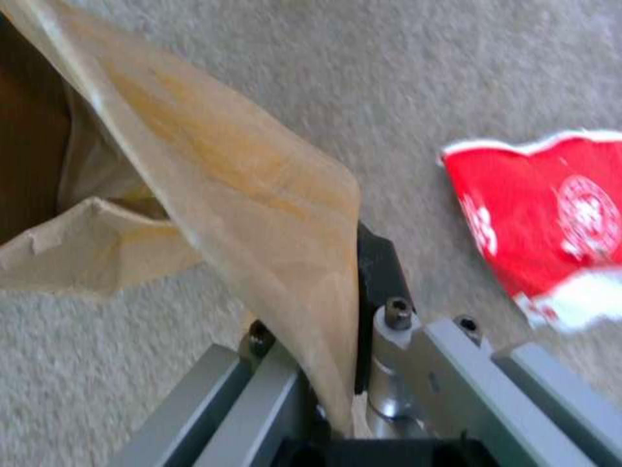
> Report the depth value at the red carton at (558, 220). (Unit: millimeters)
roughly 190 millimeters
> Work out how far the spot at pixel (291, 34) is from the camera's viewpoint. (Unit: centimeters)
roughly 21.8 centimeters
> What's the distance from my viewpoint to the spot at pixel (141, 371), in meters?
roughly 0.184 meters
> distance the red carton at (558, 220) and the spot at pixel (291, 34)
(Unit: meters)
roughly 0.192 meters
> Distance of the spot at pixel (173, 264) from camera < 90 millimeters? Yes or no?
no
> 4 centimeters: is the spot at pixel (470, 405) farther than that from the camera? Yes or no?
yes
